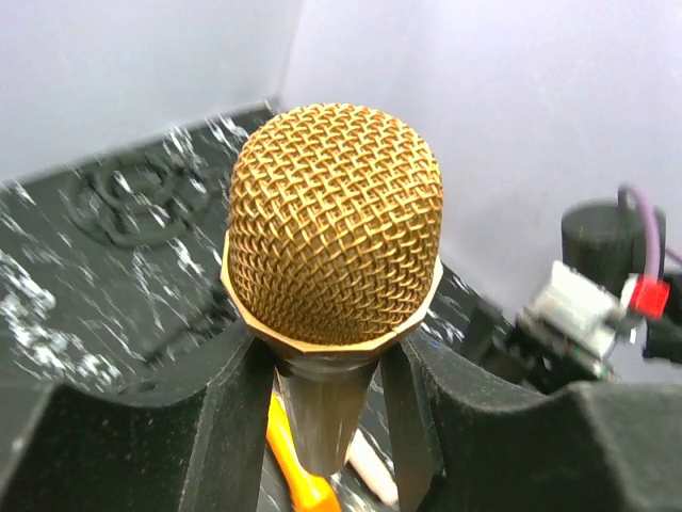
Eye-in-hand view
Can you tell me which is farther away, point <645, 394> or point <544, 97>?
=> point <544, 97>
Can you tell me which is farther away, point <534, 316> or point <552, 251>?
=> point <552, 251>
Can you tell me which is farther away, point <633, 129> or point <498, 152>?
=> point <498, 152>
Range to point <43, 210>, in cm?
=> 60.9 cm
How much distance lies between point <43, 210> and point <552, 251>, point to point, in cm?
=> 79.9 cm
